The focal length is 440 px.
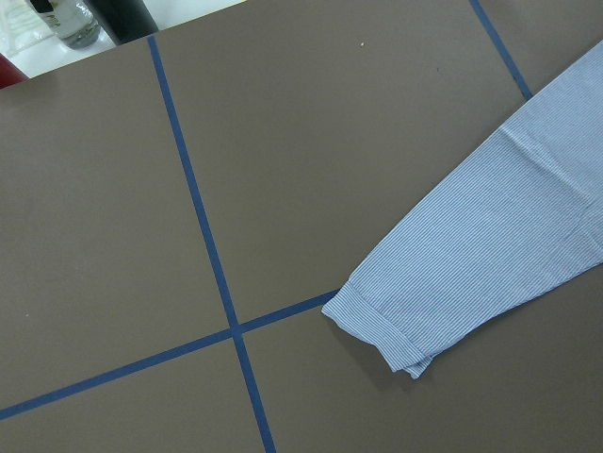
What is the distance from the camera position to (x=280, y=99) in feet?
1.755

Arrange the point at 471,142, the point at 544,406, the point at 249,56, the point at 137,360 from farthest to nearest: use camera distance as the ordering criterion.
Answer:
the point at 249,56
the point at 471,142
the point at 137,360
the point at 544,406

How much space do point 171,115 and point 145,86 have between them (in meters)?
0.057

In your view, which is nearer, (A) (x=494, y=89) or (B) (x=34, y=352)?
(B) (x=34, y=352)

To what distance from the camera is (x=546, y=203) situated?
471mm

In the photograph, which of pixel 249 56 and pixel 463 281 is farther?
pixel 249 56

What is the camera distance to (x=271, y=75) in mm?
545

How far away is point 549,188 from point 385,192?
17.6cm

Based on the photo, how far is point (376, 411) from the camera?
0.434 m

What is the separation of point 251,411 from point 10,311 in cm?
29.7

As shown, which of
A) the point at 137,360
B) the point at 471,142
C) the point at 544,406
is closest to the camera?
the point at 544,406

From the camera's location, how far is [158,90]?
0.554 m

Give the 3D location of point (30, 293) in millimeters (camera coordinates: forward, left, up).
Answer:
(498, 309, -73)

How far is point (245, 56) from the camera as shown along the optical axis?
1.822ft

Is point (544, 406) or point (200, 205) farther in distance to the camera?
point (200, 205)

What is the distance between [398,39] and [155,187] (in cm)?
34.6

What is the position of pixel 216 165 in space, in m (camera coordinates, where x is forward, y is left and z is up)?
(0.519, 0.102, 0.075)

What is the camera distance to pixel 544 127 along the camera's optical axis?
19.37 inches

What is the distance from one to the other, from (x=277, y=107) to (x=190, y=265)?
0.706ft

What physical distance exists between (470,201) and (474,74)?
16.0 cm

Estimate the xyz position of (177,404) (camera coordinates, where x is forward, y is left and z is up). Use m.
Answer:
(0.453, 0.128, -0.181)

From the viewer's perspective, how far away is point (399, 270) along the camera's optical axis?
0.464 metres

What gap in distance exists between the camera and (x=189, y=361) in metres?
0.462
